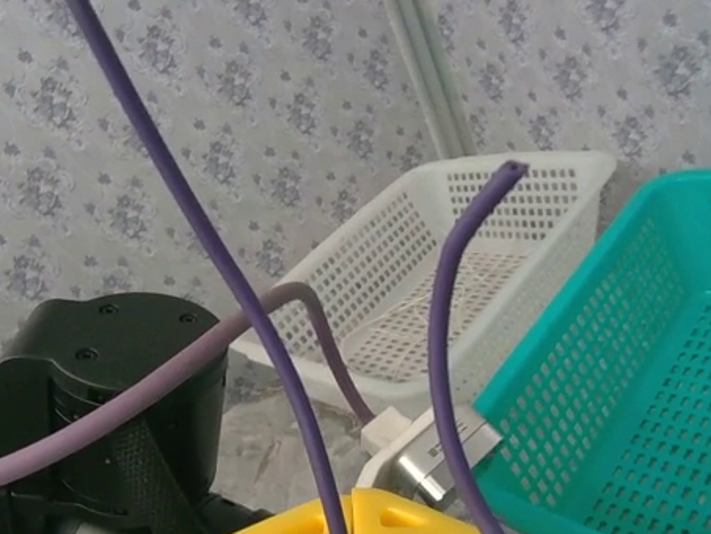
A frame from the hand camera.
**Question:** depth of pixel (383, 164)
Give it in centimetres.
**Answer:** 79.8 cm.

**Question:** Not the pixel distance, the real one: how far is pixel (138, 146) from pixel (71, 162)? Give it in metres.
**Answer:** 0.068 m.

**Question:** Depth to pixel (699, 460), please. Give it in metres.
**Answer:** 0.402 m.

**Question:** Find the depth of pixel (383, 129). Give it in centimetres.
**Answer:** 78.7 cm.

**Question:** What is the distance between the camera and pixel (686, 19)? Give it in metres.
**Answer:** 0.512 m.

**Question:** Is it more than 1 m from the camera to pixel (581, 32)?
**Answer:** No.

